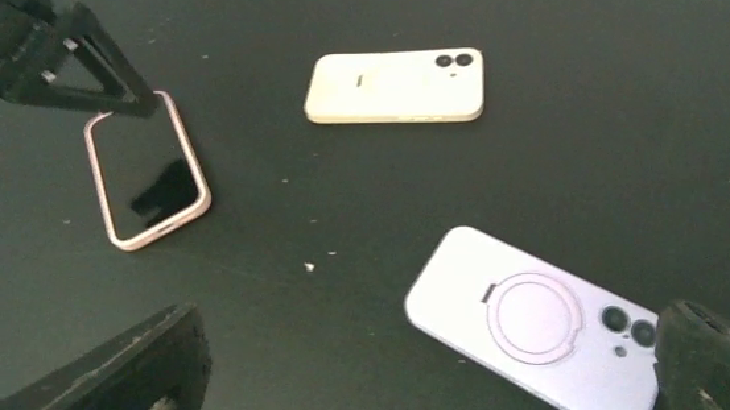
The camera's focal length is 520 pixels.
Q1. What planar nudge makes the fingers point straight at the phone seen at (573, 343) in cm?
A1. Right by 9 cm; down by 16 cm

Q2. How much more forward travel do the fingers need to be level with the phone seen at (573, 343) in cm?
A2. 15 cm

